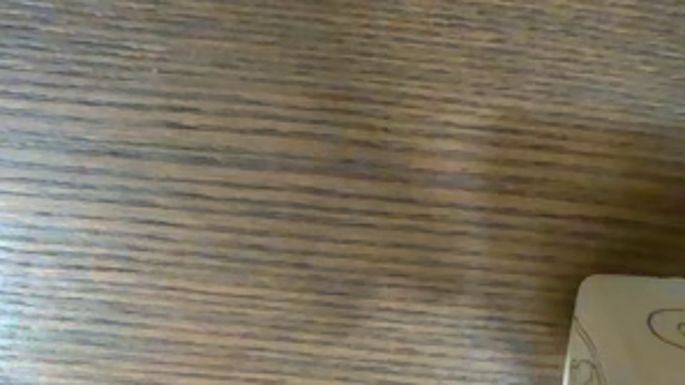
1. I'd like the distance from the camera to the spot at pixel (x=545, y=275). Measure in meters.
It's roughly 0.107 m from the lens.
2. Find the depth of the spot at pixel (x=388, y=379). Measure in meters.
About 0.116 m from the camera.
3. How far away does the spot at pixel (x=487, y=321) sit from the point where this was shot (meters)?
The spot at pixel (x=487, y=321) sits about 0.111 m away.
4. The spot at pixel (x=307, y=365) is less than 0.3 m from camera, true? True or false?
true
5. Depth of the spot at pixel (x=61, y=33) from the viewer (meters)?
Approximately 0.102 m.
